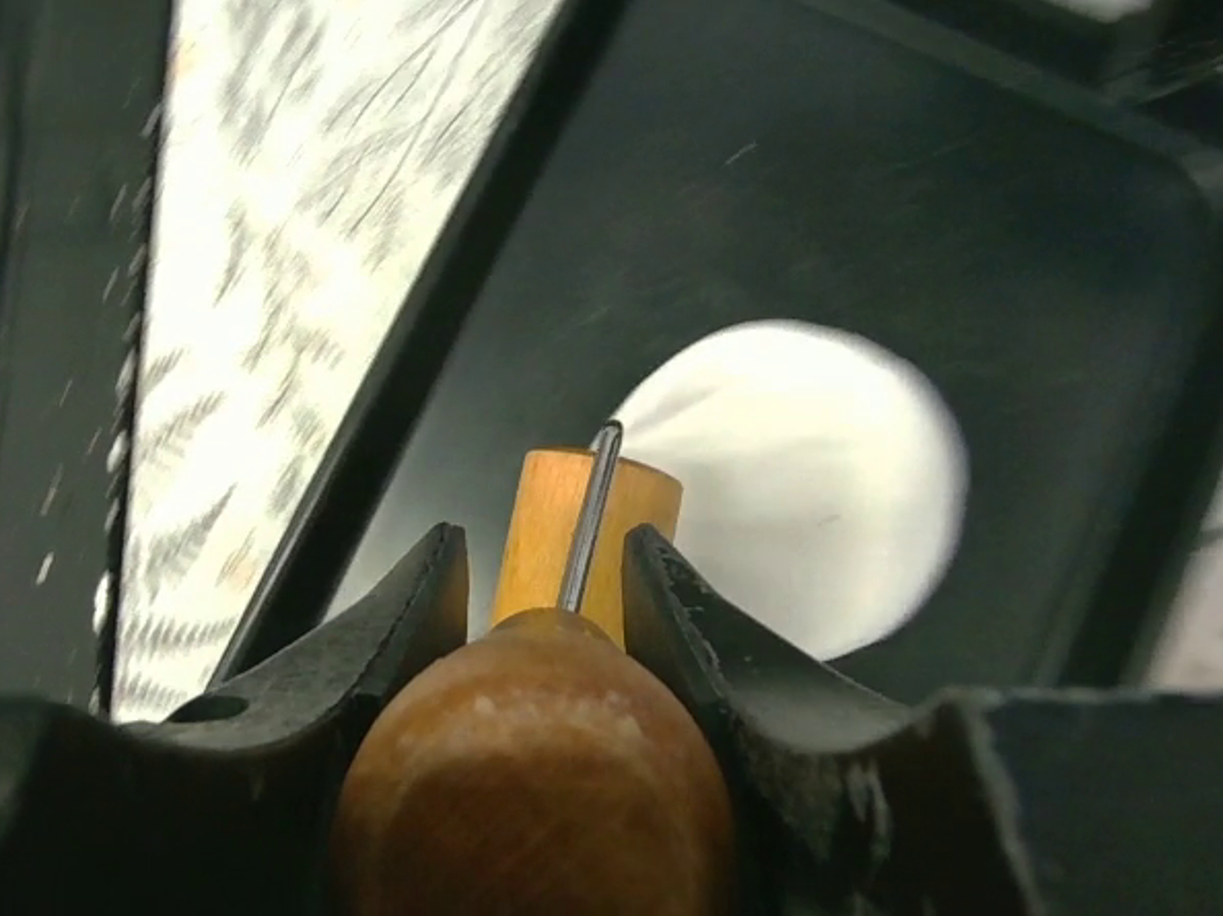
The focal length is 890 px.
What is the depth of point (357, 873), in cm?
6.7
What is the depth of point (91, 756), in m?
0.04
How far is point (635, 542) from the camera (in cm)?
13.2
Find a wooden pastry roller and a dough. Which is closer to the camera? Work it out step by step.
Wooden pastry roller: at (532, 803), depth ≈ 7.2 cm
Dough: at (799, 429), depth ≈ 27.0 cm
Comparison: 7.2 < 27.0
Closer to the camera: wooden pastry roller
